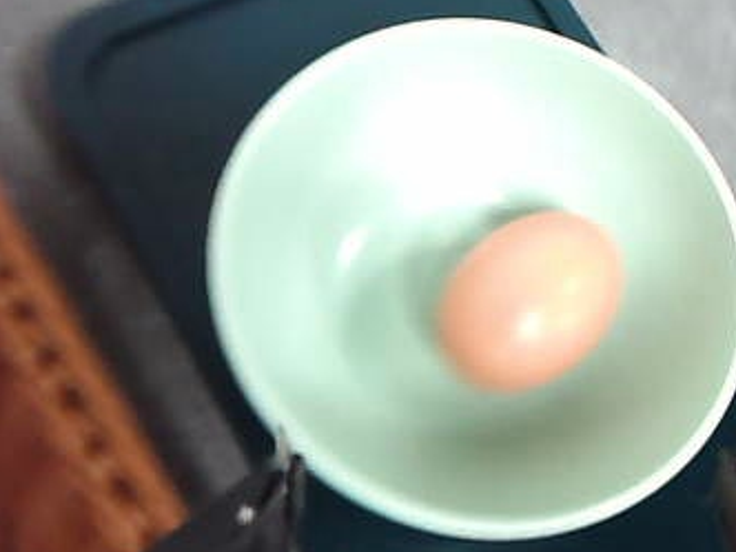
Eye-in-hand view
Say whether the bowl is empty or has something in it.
The bowl is not empty; it has a single brown egg in it.
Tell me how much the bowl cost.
I can't tell what the bowl cost from a photo.
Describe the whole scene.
A pale green bowl holding one brown egg sits on a dark blue, flat tray-like surface with rounded corners. An orange-brown object with a row of dark marks is at the left edge, and a black gripper tip shows near the bottom. The picture is somewhat blurry, with a bright glare inside the bowl.
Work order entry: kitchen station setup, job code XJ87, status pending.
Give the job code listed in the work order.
The job code is XJ87.
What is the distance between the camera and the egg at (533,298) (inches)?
10.8 inches
